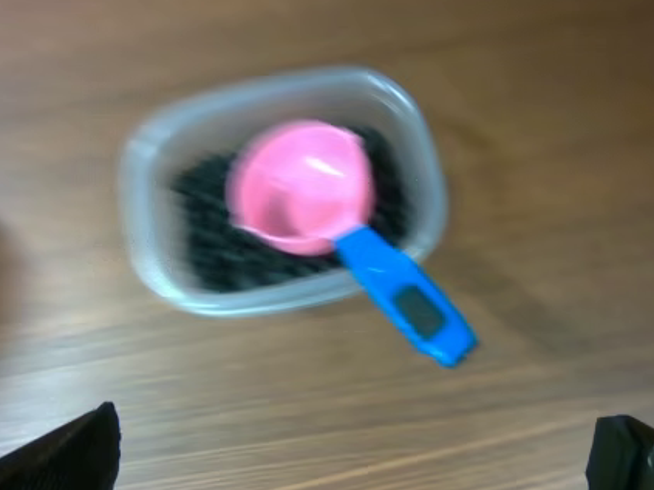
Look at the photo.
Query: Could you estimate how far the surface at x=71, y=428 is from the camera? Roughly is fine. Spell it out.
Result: Eight centimetres
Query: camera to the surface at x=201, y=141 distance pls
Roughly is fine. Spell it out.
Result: Thirty centimetres
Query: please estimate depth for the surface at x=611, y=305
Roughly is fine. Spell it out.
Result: Thirty-one centimetres
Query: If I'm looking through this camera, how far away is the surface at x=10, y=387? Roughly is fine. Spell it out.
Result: Thirty-two centimetres
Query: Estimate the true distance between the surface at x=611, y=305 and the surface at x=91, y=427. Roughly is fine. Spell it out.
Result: Thirty-one centimetres
